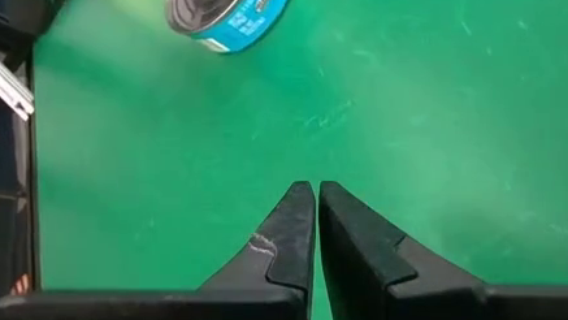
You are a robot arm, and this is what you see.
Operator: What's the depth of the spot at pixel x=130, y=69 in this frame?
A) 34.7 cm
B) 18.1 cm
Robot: A
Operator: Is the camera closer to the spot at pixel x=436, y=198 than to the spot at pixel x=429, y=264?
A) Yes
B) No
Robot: B
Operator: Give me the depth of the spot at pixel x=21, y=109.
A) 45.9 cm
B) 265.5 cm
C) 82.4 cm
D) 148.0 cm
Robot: A
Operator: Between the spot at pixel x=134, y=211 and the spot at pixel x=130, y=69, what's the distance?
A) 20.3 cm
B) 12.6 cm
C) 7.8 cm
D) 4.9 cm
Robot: B
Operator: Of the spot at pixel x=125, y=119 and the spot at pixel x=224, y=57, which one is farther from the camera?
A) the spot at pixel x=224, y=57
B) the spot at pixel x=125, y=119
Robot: B
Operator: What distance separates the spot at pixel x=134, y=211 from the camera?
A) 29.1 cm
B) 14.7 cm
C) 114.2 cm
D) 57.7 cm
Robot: A
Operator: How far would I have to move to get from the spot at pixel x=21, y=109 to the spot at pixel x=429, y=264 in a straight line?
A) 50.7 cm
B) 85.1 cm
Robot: A
